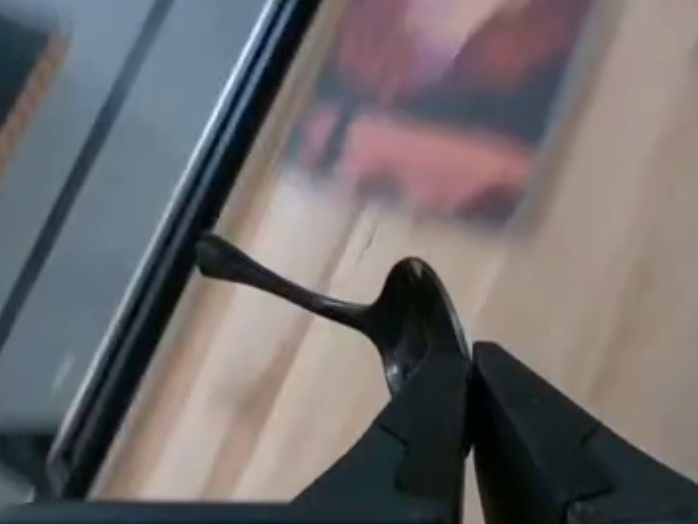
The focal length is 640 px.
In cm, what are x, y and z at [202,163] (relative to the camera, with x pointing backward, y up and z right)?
(-41.1, 6.2, -9.0)

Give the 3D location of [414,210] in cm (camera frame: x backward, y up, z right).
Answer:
(-34.3, 2.8, 3.6)

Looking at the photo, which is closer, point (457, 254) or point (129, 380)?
point (457, 254)

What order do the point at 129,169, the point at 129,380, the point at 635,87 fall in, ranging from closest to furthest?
the point at 635,87 → the point at 129,380 → the point at 129,169

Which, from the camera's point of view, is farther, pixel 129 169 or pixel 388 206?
pixel 129 169

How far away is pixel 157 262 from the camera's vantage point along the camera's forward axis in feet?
1.35

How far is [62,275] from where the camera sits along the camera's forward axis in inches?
69.66

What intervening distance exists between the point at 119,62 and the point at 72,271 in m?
0.61

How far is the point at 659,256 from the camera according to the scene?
0.925 ft

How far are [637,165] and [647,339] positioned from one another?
0.277 ft

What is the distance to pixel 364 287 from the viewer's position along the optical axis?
35.0 cm

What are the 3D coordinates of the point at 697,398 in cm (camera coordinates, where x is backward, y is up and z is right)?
(-26.1, -5.9, 15.0)

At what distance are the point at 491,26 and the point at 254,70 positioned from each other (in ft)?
0.50

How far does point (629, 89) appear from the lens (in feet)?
1.01

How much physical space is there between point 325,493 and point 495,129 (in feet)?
0.97

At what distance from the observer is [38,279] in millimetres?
1812

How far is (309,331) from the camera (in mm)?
361

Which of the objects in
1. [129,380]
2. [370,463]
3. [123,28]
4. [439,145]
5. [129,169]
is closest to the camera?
[370,463]

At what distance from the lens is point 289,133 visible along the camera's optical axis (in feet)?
1.30

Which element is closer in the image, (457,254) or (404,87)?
(457,254)

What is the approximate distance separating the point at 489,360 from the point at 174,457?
0.33 m

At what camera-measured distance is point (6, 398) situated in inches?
68.99

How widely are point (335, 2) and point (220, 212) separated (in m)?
0.15
